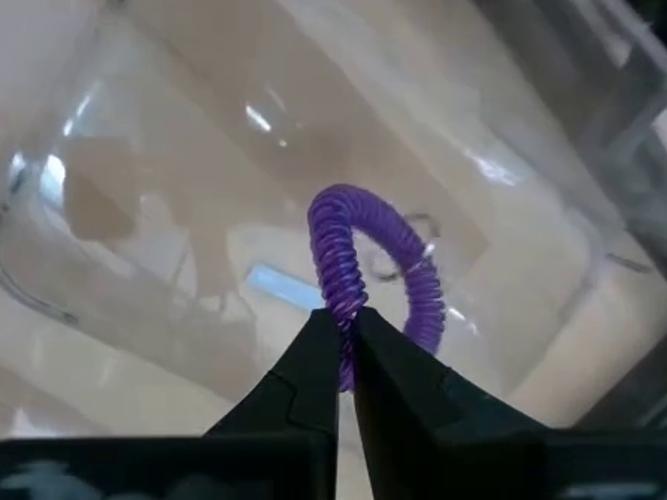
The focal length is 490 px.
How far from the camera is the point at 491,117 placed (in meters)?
0.194

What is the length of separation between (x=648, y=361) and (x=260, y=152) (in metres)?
0.223

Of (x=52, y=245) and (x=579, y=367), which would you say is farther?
(x=579, y=367)

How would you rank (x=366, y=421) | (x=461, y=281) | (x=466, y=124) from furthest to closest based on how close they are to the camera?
1. (x=461, y=281)
2. (x=466, y=124)
3. (x=366, y=421)

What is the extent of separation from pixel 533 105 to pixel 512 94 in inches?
0.42

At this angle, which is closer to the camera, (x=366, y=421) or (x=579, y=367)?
(x=366, y=421)

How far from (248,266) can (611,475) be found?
0.524 ft

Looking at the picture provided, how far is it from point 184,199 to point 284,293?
0.175 ft

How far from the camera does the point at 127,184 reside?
0.542 ft

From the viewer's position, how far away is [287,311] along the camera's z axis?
19.6 centimetres

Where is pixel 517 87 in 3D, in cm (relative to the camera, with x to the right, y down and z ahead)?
(7.1, -6.3, 19.3)

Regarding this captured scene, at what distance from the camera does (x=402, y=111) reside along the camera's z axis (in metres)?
0.184

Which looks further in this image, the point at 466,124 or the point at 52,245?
the point at 466,124

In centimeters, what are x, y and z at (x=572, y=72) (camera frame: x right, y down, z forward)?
(8.9, -6.7, 18.7)

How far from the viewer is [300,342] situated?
3.41 inches

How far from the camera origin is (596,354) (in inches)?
9.70

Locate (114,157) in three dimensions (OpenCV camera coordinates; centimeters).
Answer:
(-7.5, -3.2, 16.2)

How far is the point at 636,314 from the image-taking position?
0.805ft

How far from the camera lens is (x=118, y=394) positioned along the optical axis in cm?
18.7

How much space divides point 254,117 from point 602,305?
185 mm

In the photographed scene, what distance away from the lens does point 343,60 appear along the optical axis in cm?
17.3

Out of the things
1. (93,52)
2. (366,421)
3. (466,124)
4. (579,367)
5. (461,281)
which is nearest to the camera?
(366,421)

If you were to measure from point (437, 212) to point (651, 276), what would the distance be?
0.121 m
